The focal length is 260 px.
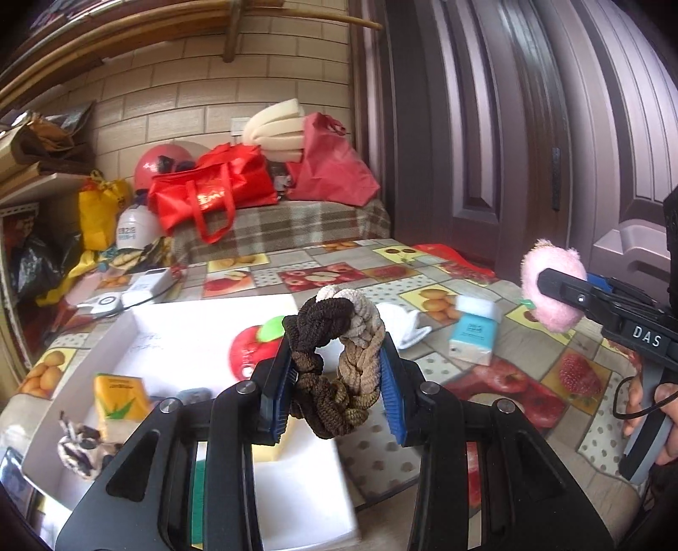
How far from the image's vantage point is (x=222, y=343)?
297 millimetres

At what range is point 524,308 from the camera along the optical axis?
35.3cm

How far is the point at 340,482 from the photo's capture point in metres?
0.107

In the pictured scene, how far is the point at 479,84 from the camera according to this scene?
0.598 meters

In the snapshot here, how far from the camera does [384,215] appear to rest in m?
0.891

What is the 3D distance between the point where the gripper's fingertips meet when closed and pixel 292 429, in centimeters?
10.5

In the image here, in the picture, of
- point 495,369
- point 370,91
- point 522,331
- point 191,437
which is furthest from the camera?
point 370,91

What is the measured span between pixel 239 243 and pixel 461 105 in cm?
90.6

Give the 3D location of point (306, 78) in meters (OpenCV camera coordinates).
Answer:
(-0.135, -0.937, 0.966)

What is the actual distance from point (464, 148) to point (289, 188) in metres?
0.651

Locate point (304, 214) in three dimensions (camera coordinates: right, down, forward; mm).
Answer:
(-99, -201, 809)

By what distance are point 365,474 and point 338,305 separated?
139mm

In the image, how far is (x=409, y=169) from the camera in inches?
34.69

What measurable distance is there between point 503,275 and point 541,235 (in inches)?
10.54

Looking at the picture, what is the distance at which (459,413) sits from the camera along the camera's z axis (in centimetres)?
6.3

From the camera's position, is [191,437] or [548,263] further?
[548,263]

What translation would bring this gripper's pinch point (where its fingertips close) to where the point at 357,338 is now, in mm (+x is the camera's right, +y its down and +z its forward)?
(9, -10, -28)

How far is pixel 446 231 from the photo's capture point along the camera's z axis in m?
0.918

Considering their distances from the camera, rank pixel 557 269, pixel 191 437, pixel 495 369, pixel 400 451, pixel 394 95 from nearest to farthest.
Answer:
pixel 191 437, pixel 557 269, pixel 400 451, pixel 495 369, pixel 394 95

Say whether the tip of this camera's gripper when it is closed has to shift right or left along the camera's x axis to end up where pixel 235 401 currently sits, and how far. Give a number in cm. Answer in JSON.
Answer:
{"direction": "left", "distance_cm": 3.0}

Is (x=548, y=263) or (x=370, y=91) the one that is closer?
(x=548, y=263)

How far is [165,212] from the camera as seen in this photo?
2.126 feet

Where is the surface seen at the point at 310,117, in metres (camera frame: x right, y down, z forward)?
(-0.079, -0.520, 0.732)

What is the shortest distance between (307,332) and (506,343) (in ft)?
0.995

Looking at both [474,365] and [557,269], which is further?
[474,365]

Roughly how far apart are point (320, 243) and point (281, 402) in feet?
2.571

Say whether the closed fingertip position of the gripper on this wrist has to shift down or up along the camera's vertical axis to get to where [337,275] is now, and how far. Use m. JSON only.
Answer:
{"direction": "up", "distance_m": 0.039}
